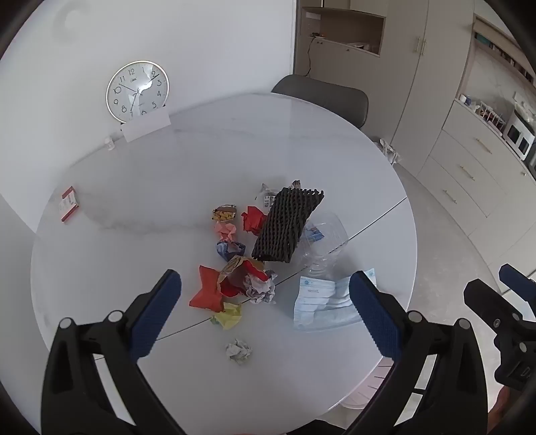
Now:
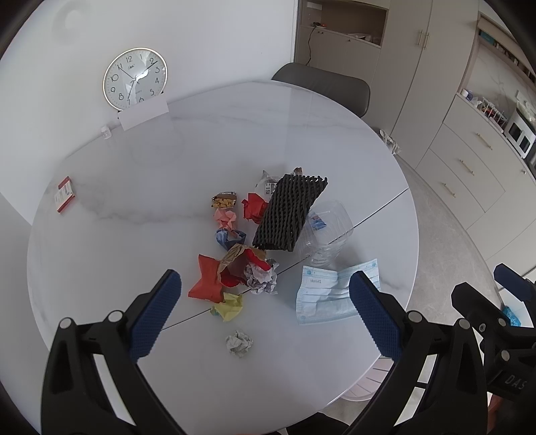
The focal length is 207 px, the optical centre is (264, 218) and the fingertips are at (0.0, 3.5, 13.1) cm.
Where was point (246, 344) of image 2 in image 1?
[245, 351]
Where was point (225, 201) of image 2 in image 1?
[225, 214]
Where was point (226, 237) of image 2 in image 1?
[226, 249]
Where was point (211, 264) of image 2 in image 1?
[212, 274]
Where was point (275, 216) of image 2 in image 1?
[273, 229]
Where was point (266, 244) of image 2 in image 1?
[265, 255]
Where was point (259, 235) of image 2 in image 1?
[258, 247]
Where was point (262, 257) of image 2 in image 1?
[260, 268]
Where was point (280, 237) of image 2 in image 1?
[277, 248]
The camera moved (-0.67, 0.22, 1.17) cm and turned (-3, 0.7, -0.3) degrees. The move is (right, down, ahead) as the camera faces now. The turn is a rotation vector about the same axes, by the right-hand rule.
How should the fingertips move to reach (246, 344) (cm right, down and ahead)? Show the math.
Match in image 1: (245, 351)
Lens distortion: too large to triangulate
Depth ≈ 27.4 cm
Right of the camera ≈ -2.8 cm
Down from the camera ≈ 19.3 cm
From the fingertips = (right, down, depth) - fingertips = (-2.8, 19.3, 27.4) - (0.0, 3.5, 13.1) = (-2.8, 15.8, 14.3) cm
Would closing now pinch that exact spot? no
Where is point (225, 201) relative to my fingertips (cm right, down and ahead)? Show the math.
Match in image 1: (225, 214)
Lens distortion: small
Corrected for the turn = (225, 214) rotated by (3, -0.7, 0.3) degrees = (222, 203)
Disparity in x = 222 - 225 = -3 px, too small to triangulate
Depth ≈ 37.6 cm
Right of the camera = (x - centre x) × depth / focal length = (225 - 264) × 37.6 / 207 = -7.1 cm
Down from the camera = (y - centre y) × depth / focal length = (201 - 218) × 37.6 / 207 = -3.1 cm
From the fingertips = (right, down, depth) - fingertips = (-7.1, -3.1, 37.6) - (0.0, 3.5, 13.1) = (-7.1, -6.6, 24.5) cm
Would closing now pinch that exact spot? no
